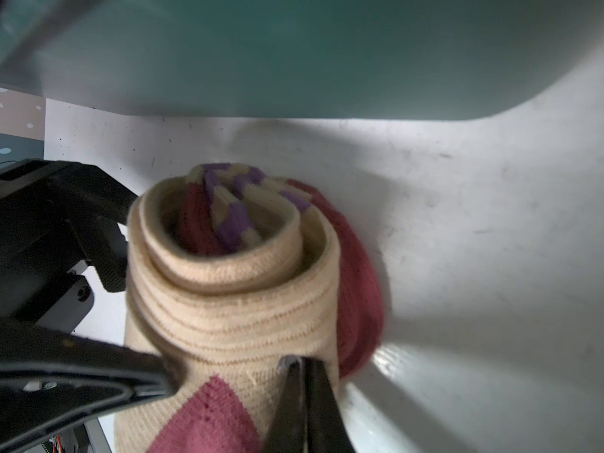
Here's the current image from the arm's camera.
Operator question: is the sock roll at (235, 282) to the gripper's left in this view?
Yes.
